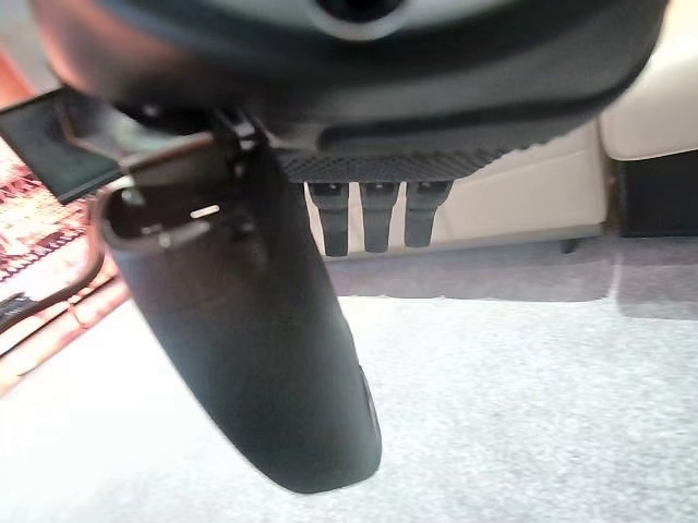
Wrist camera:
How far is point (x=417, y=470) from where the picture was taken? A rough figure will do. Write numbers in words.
Four hundred forty-four millimetres.
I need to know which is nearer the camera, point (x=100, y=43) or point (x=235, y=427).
Point (x=100, y=43).
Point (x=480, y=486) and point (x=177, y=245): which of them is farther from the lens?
Point (x=480, y=486).
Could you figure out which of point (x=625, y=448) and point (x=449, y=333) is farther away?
Point (x=449, y=333).
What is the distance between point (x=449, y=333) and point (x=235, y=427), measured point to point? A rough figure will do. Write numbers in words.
Five hundred ninety-five millimetres.
